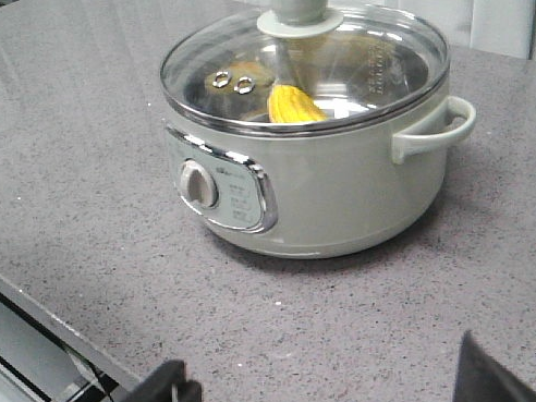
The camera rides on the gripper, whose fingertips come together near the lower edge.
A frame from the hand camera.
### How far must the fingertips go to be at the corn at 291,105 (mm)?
325 millimetres.

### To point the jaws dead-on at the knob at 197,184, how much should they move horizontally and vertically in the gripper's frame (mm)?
Left: 94 millimetres; down: 29 millimetres.

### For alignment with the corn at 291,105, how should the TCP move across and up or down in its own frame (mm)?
Left: 22 millimetres; up: 29 millimetres.

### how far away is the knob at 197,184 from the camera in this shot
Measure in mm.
413 millimetres.

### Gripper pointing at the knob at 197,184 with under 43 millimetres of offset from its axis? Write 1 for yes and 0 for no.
0

